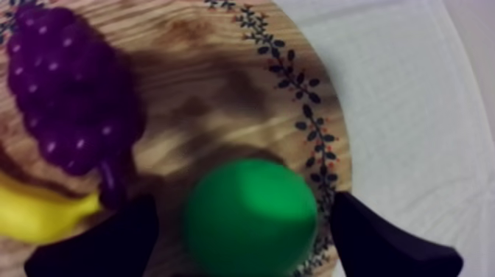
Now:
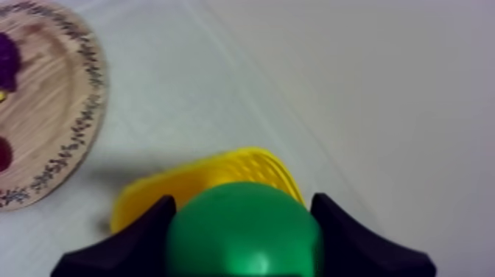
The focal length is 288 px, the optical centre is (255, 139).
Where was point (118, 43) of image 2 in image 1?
[371, 115]
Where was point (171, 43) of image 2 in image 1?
[438, 132]
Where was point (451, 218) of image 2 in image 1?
out of view
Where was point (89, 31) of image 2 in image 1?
[329, 81]
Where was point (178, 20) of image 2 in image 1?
[448, 86]
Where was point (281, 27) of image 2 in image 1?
out of view
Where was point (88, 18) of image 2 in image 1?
[316, 39]
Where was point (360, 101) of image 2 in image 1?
out of view
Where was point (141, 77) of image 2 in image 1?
[395, 195]
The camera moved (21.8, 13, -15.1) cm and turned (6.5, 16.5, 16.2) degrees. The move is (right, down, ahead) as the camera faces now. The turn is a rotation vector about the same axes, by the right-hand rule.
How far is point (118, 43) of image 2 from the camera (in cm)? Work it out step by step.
In image 1: (371, 115)
Lens distortion: too large to triangulate
Estimated depth ≈ 36.4 cm
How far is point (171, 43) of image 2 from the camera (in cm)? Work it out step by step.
In image 1: (438, 132)
Lens distortion: too large to triangulate
Estimated depth ≈ 40.6 cm
